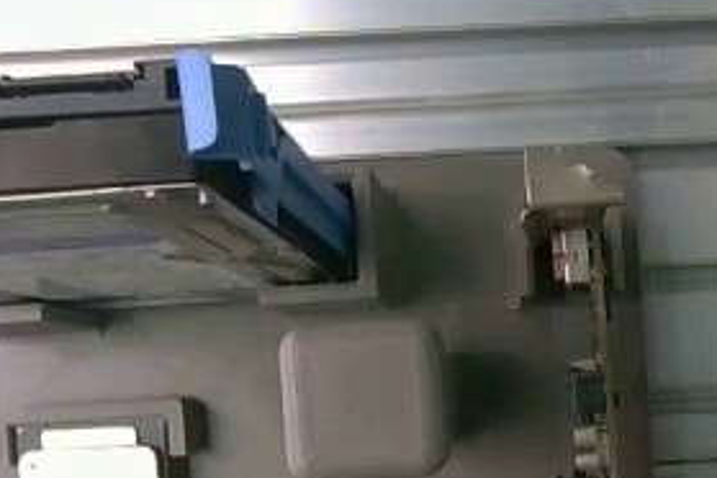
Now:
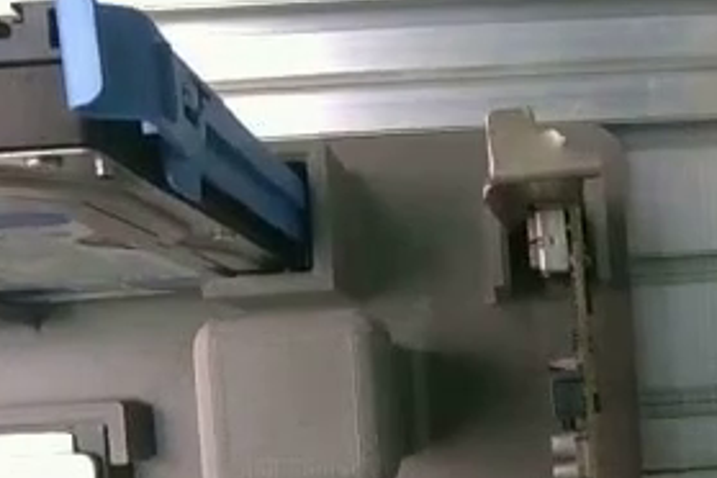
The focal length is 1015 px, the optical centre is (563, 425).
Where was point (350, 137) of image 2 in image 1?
[389, 158]
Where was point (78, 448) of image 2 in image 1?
[141, 441]
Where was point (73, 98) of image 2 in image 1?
[191, 144]
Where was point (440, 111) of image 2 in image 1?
[468, 134]
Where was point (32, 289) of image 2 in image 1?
[105, 297]
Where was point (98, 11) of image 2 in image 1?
[214, 71]
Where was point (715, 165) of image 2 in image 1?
out of view
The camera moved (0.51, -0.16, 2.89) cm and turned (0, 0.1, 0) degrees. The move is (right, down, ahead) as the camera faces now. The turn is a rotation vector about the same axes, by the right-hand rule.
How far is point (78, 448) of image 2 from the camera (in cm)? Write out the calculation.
Match in image 1: (141, 441)
Lens distortion: small
With the camera's turn undone = (141, 441) rotated by (0, -0.1, 0) degrees = (139, 441)
Shift in x = 139 − 78 = 61 px
Pixels from centre = 139 − 563 = -424 px
Depth = (focal length × move right − pixels from centre × move ahead) ÷ shift = (1015 × 0.51 − (-424) × 2.89) ÷ 61 = (517.65 − (-1225.36)) ÷ 61 = 1743.01 ÷ 61 = 28.6 cm
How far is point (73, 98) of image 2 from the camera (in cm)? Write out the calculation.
Match in image 1: (191, 144)
Lens distortion: small
With the camera's turn undone = (191, 144) rotated by (0, -0.1, 0) degrees = (189, 144)
Shift in x = 189 − 73 = 116 px
Pixels from centre = 189 − 563 = -374 px
Depth = (focal length × move right − pixels from centre × move ahead) ÷ shift = (1015 × 0.51 − (-374) × 2.89) ÷ 116 = (517.65 − (-1080.86)) ÷ 116 = 1598.51 ÷ 116 = 13.8 cm
